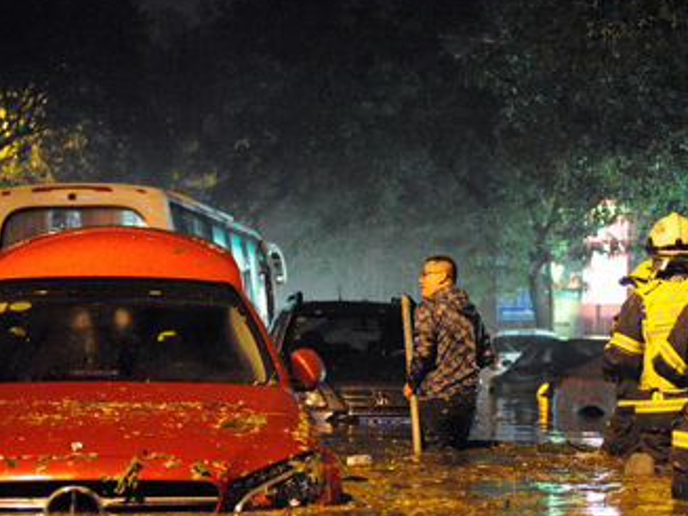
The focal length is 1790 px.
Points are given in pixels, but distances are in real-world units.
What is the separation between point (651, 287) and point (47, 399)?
420 cm

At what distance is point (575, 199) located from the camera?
42339mm

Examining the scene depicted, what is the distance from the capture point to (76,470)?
721 cm

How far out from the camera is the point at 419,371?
13.2 metres

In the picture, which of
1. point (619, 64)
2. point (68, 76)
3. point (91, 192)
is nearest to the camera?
point (91, 192)

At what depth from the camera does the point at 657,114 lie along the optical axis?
1316 inches

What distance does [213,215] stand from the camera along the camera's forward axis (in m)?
24.4

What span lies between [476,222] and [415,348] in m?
39.2

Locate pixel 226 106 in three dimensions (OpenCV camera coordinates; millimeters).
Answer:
(-3451, -4442, 53007)

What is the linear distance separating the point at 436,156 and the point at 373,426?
1236 inches

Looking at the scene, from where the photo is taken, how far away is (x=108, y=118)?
159 feet

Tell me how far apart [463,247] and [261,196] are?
7.90 meters

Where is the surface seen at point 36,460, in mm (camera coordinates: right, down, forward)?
(-1233, 812, 7232)

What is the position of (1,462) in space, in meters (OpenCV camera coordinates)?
(-1.38, 0.82, 7.24)

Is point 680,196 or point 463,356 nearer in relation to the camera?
point 463,356

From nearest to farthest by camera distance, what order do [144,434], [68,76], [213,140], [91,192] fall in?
[144,434] < [91,192] < [68,76] < [213,140]

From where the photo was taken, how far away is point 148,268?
13.1 meters

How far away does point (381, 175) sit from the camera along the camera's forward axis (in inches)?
1883

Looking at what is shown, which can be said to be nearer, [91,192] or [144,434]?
[144,434]

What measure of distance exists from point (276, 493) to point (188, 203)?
15366 mm

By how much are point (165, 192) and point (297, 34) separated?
94.4 ft

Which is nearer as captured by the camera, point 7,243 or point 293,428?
point 293,428

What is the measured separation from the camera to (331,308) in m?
17.3
